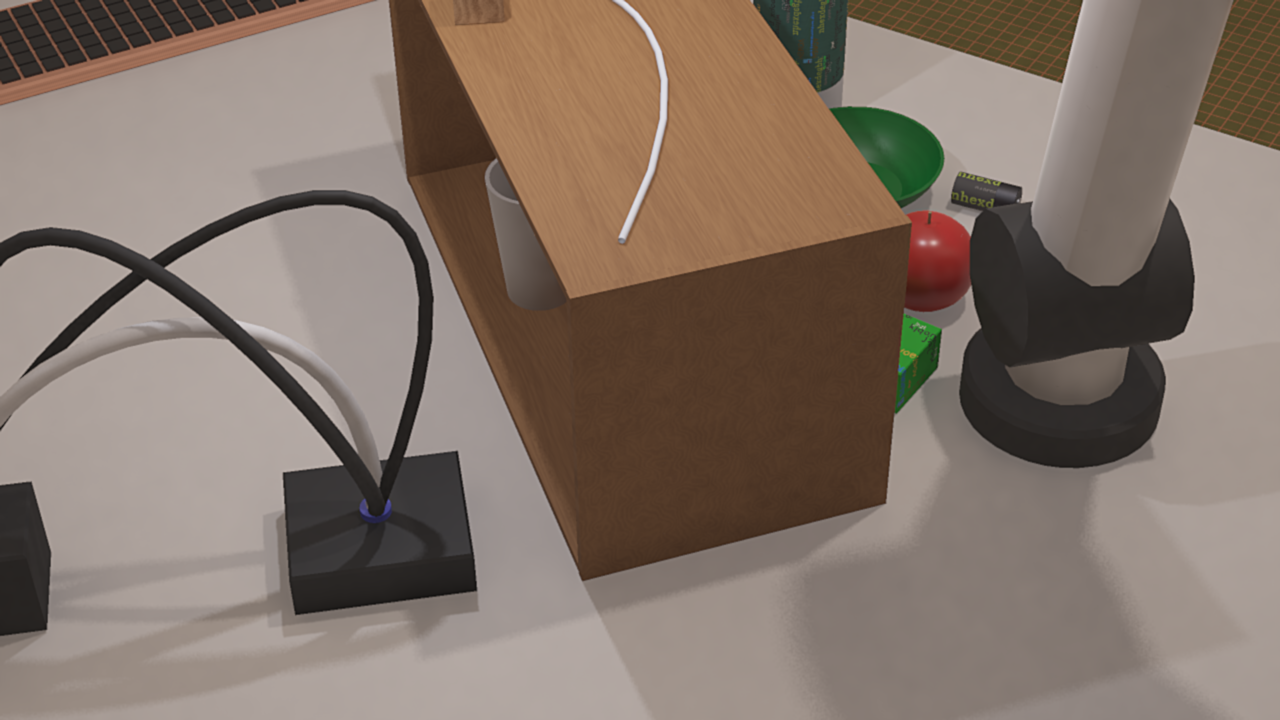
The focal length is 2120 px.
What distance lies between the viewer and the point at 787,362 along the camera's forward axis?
1300 mm

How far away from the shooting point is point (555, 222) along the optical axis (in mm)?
1265

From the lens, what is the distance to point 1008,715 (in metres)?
1.278

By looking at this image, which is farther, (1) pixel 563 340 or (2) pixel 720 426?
(1) pixel 563 340

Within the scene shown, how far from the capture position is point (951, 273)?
1.520 m

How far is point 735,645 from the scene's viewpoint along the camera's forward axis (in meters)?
1.322

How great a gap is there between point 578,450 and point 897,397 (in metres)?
0.283

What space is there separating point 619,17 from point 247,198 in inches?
15.64

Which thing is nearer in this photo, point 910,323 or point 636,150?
point 636,150

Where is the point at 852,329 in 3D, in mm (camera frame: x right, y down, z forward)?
(130, -19, 1300)

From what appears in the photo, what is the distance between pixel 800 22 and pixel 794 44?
0.068 ft

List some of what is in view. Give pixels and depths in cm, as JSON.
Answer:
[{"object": "battery", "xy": [983, 192], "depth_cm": 163.8}]

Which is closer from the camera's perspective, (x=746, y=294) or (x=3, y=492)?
(x=746, y=294)

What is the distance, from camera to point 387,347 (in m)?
1.541

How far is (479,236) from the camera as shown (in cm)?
162.7

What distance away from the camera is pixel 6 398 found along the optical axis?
49.32 inches

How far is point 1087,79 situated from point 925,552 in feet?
1.077

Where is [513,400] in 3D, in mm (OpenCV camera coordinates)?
(-88, 28, 1485)
